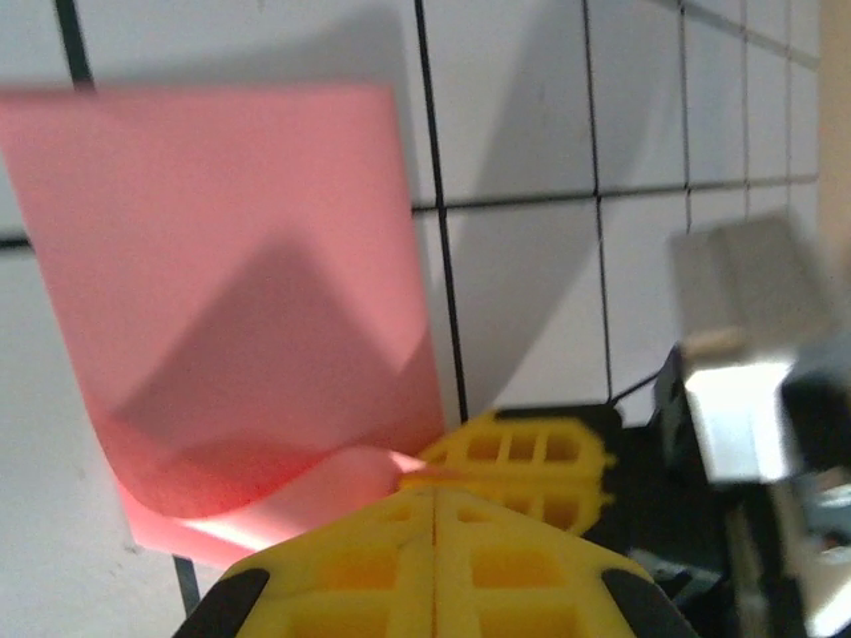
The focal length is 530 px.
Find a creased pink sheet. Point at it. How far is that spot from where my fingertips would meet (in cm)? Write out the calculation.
Where the fingertips would meet: pixel (430, 513), depth ≈ 9.4 cm
Creased pink sheet: pixel (222, 231), depth ≈ 13.0 cm
Forward = object depth - fingertip depth = 13.0 - 9.4 = 3.6 cm
Right of the fingertips ≈ -5.1 cm
Down from the fingertips ≈ -5.7 cm
Straight-line distance = √(forward² + right² + down²) = √(3.6² + (-5.1)² + (-5.7)²) = 8.5 cm
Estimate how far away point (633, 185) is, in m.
0.264
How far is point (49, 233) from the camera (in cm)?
10.7
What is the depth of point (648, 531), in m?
0.127
